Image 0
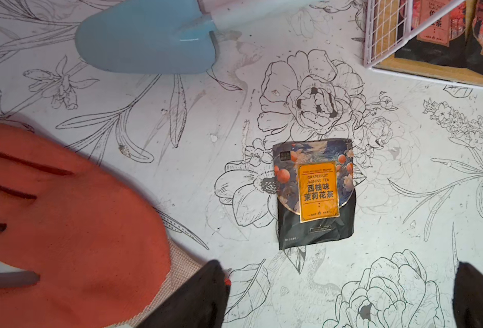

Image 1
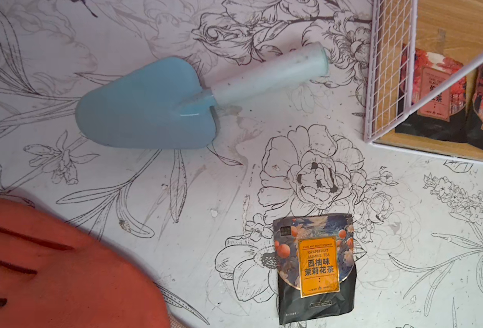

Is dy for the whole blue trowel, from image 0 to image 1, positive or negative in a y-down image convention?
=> Positive.
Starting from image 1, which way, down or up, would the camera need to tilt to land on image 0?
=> Down.
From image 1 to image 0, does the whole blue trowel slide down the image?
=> No.
